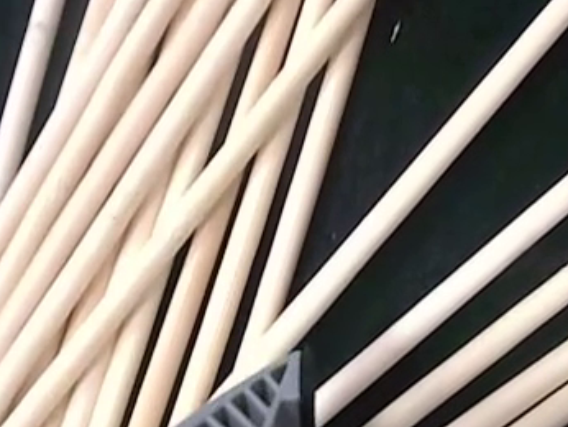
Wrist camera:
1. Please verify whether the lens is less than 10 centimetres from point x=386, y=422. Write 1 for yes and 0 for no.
0
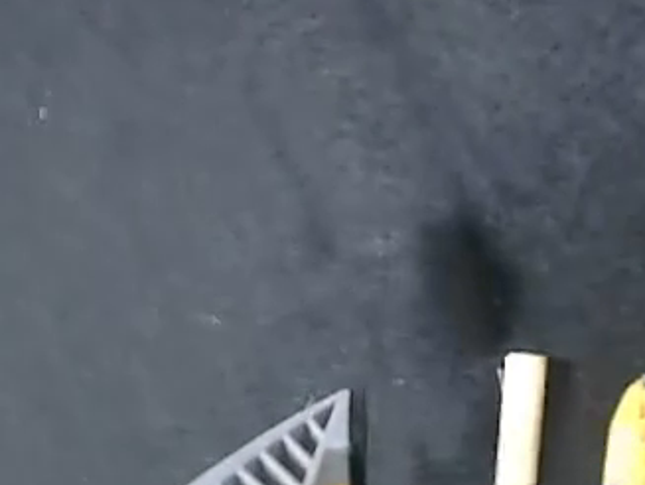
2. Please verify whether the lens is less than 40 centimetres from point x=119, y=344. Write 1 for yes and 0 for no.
1
